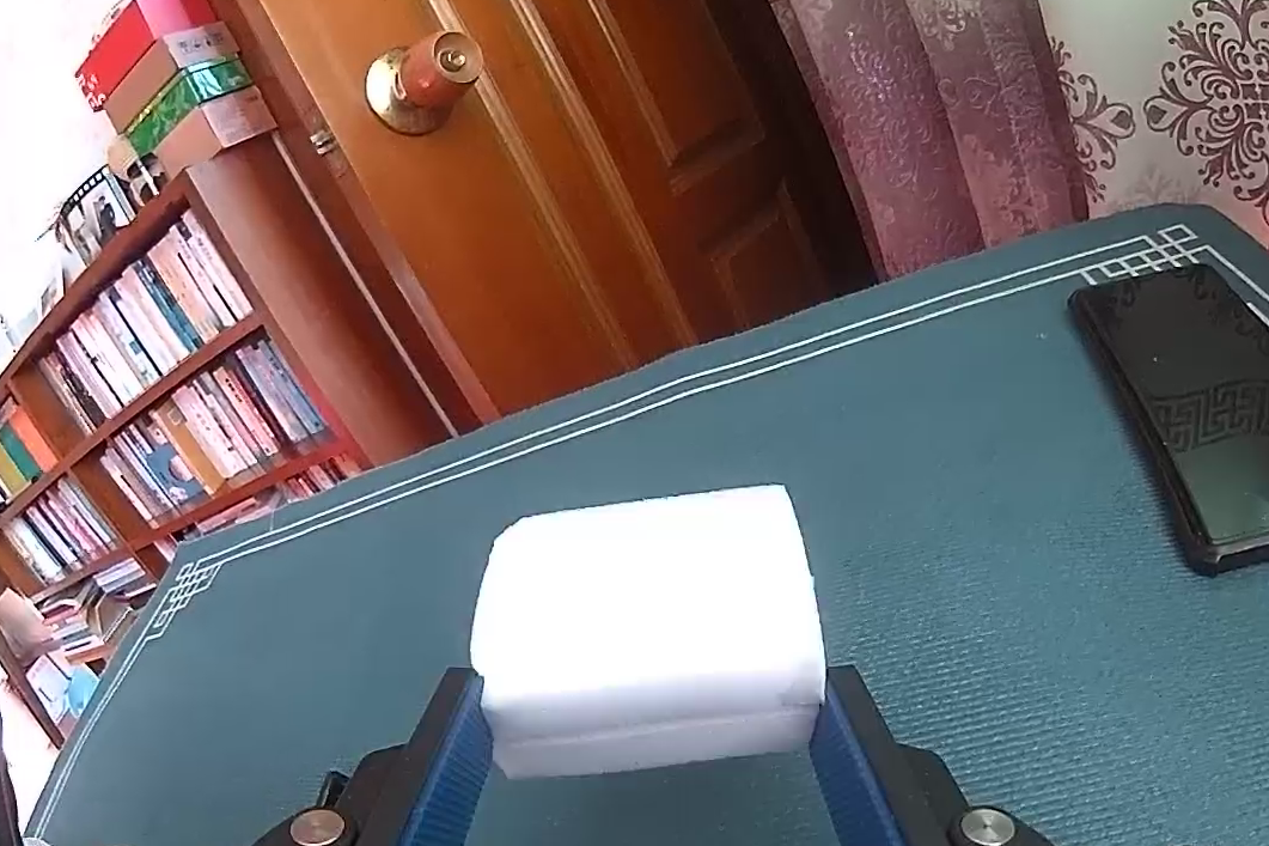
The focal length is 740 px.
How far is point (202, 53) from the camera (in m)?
0.843
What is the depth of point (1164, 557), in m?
0.175
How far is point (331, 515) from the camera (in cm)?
46.3
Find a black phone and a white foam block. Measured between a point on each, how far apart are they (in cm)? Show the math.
Black phone: at (1257, 467), depth ~ 16.6 cm
White foam block: at (633, 634), depth ~ 11.7 cm
Difference across the image ~ 19.3 cm
Depth difference = 16.6 - 11.7 = 4.9 cm
Total distance = sqrt(difference across the image**2 + depth difference**2) = sqrt(19.3**2 + 4.9**2) = 19.9 cm
